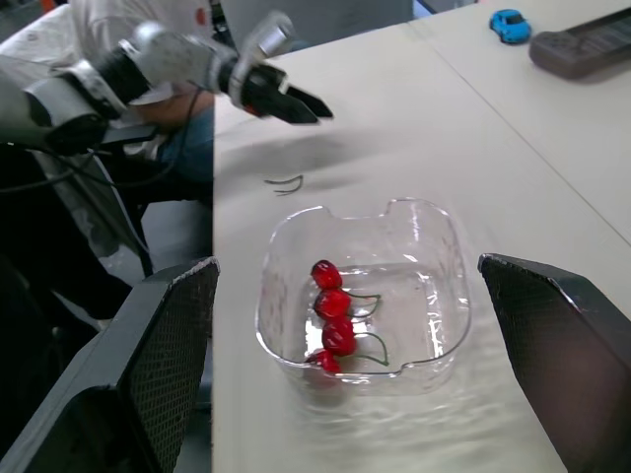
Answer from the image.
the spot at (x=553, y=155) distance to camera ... 43 cm
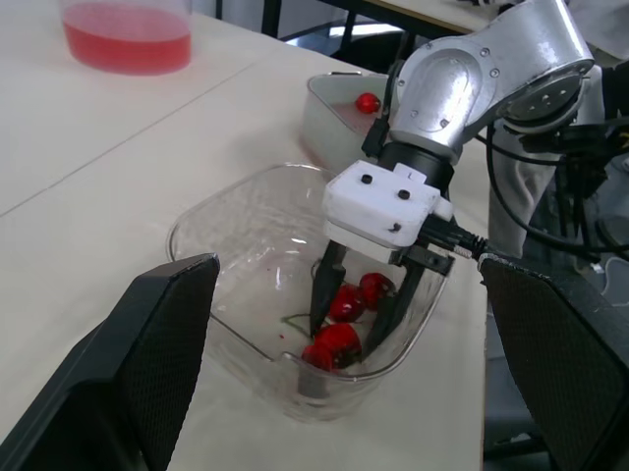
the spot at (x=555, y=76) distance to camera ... 22 cm
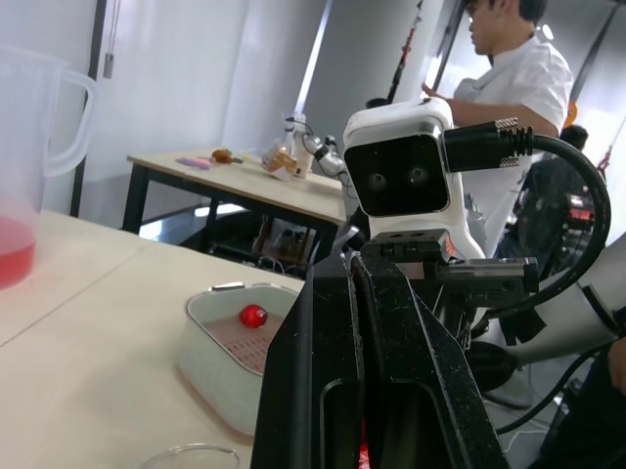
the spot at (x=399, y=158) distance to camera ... 16 cm
